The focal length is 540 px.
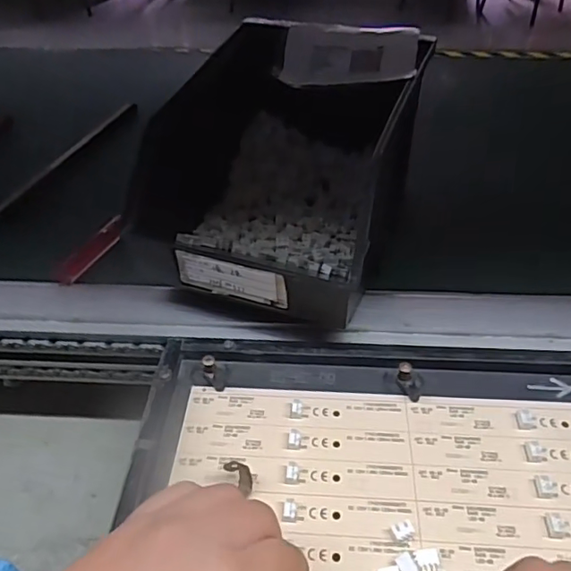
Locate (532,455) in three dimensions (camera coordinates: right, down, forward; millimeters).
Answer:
(134, 92, 290)

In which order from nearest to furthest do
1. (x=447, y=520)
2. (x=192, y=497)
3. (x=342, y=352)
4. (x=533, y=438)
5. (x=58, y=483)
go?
(x=192, y=497)
(x=447, y=520)
(x=533, y=438)
(x=342, y=352)
(x=58, y=483)

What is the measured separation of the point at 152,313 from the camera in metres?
0.371

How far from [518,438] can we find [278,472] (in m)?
0.136

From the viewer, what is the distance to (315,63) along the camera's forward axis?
399 mm

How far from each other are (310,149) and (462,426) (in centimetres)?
27.1

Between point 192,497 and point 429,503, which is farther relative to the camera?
point 429,503

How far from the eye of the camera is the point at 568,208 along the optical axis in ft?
2.497

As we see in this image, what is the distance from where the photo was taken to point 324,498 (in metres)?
0.279

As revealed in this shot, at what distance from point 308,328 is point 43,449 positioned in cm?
23.0

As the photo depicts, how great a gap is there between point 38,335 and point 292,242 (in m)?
0.192

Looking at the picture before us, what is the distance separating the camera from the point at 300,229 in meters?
0.418

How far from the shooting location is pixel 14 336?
36.6 cm

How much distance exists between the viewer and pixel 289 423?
0.311 m

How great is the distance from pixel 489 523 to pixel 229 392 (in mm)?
158

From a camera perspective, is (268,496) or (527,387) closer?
(268,496)

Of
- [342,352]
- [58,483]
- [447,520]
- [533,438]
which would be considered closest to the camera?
[447,520]

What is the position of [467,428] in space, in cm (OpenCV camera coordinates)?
(10.5, 8.2, 30.7)

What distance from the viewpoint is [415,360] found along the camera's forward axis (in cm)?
32.5

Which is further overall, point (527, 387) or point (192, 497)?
point (527, 387)

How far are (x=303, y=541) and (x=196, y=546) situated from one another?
0.091 meters

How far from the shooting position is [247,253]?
0.399 meters

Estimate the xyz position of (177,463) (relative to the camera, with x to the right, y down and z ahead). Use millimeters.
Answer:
(-60, 98, 296)
